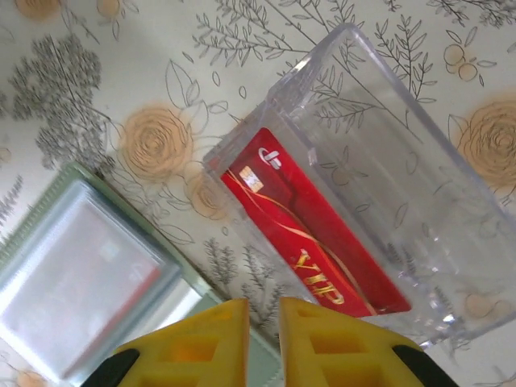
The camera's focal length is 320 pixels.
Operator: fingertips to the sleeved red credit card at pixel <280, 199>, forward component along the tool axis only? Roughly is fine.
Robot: Around 4 cm.
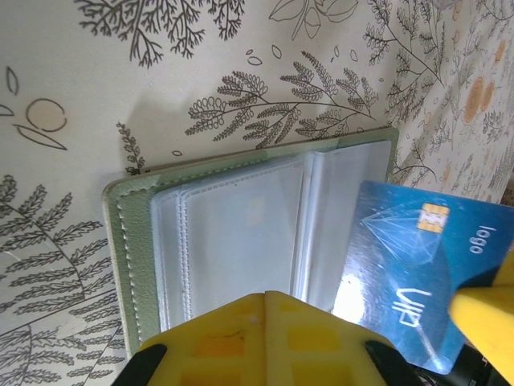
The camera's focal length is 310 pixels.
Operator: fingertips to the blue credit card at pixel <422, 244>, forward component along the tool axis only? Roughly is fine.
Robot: Around 4 cm.
